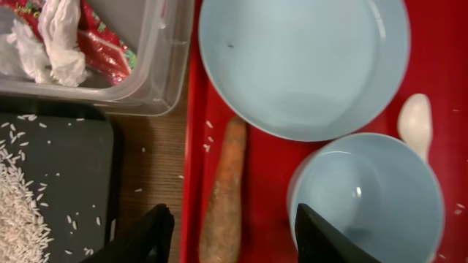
- Along the horizontal axis of the image, is the tray seen at 436,77 left or right of the pale-blue bowl seen at 364,181?
A) right
B) left
- A)
- When the pale-blue bowl seen at 364,181 is moved to the tray seen at 436,77, is the motion up or down in the image?
A) down
B) up
- B)
